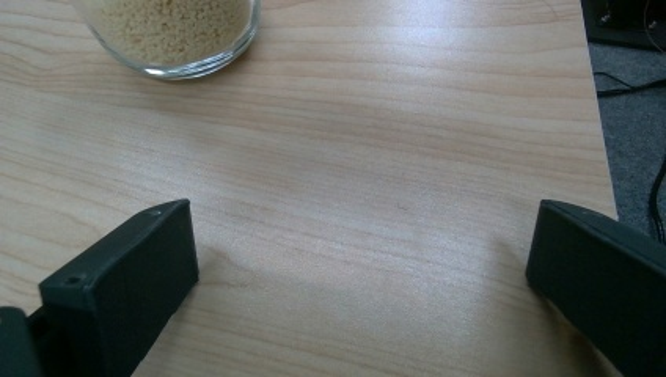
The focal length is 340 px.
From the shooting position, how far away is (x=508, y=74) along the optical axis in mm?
130

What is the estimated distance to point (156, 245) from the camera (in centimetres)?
7.0

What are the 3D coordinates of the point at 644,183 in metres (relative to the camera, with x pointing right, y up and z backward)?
(0.716, 0.012, -0.777)

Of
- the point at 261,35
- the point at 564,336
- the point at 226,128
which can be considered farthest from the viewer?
the point at 261,35

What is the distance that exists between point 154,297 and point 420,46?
4.99 inches

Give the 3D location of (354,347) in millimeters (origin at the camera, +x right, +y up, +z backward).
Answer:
(6, -41, -87)

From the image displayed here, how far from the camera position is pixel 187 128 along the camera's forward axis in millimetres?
119

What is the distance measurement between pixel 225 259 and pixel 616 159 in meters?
1.004

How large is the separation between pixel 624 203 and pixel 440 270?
909mm

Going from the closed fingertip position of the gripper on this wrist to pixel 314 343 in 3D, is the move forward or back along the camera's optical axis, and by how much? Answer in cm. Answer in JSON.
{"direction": "back", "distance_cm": 2.5}

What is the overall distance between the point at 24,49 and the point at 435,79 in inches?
6.47

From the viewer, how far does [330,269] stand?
0.096 metres

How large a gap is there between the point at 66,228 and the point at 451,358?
0.116 metres

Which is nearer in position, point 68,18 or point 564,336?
point 564,336

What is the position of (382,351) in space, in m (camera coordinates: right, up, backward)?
(0.013, -0.042, -0.087)

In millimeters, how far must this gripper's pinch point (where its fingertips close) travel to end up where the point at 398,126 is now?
32

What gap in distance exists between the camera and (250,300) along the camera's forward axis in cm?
9.3

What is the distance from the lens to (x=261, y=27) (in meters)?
0.143

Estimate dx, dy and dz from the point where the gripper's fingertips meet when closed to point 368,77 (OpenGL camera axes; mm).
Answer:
(5, 48, -17)

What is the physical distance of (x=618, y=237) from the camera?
0.061 meters

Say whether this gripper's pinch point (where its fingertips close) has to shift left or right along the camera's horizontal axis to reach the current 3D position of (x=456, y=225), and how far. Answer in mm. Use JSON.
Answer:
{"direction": "right", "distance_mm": 28}

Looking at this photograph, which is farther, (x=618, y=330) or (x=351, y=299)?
(x=351, y=299)

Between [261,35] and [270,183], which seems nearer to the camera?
[270,183]

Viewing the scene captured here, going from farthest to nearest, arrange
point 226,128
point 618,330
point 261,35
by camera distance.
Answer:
point 261,35 → point 226,128 → point 618,330

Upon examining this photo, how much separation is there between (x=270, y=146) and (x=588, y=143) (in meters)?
0.108

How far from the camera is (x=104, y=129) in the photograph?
4.69 inches

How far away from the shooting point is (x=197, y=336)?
0.290 ft
